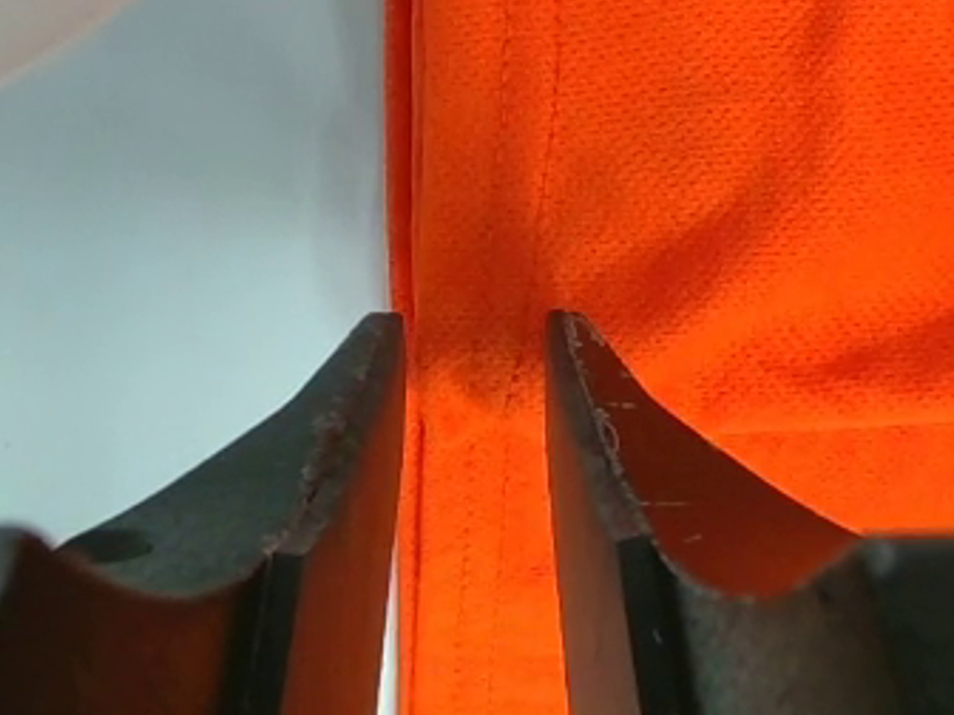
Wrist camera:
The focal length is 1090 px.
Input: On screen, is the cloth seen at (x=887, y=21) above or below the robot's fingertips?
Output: above
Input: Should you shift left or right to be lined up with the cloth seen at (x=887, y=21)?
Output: right
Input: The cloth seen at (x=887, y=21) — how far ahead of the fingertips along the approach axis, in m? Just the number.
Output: 0.034
